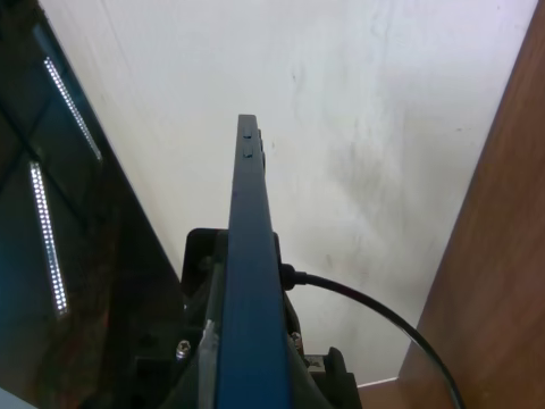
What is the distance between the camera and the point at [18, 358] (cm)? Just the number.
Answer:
107.0
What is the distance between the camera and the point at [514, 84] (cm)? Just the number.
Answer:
35.3
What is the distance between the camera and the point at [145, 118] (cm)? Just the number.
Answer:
32.3
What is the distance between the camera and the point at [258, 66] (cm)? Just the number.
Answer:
30.7
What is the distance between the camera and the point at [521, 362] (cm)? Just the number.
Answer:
42.0
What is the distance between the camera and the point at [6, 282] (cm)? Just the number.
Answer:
93.0
